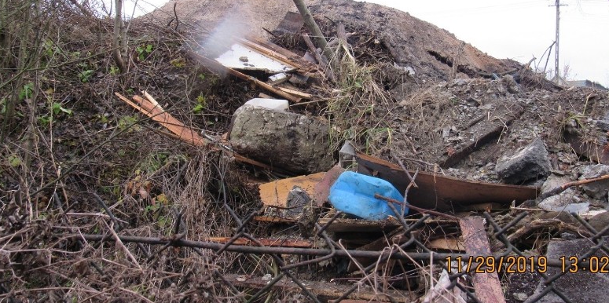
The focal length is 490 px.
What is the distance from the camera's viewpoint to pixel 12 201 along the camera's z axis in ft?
5.30

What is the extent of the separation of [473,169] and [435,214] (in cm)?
119

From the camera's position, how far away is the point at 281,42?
6.71m

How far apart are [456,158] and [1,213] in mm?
2998

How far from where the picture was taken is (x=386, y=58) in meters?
6.17

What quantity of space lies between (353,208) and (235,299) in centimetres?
136

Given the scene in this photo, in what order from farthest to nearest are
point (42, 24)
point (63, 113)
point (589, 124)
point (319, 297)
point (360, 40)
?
point (360, 40) → point (63, 113) → point (42, 24) → point (589, 124) → point (319, 297)

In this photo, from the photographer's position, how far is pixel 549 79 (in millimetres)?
6430

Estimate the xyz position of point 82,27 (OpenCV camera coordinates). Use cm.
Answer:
(-271, -153, 602)

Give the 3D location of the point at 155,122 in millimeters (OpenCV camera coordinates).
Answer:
(-1526, -302, 5020)

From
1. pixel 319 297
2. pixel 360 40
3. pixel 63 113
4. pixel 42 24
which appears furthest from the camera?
pixel 360 40

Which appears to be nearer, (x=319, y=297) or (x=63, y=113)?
(x=319, y=297)

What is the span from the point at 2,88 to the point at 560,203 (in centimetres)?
436

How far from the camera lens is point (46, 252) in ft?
4.90

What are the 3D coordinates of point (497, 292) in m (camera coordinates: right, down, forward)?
(0.67, 0.49, 1.69)

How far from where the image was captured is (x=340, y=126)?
4466mm

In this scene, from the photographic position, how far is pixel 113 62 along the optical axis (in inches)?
231

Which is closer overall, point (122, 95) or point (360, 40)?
point (122, 95)

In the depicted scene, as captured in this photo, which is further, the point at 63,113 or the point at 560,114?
the point at 63,113

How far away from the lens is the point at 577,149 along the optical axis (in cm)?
346

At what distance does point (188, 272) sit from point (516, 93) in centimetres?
385

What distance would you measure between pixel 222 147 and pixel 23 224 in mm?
2884

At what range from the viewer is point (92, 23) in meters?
6.13
